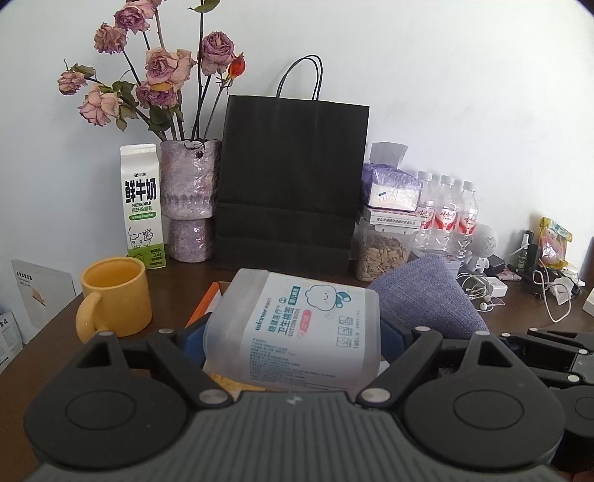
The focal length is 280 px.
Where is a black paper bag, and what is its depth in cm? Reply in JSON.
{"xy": [291, 156], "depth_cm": 46.1}
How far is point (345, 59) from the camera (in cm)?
48.0
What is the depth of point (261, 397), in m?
0.06
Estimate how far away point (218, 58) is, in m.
0.33
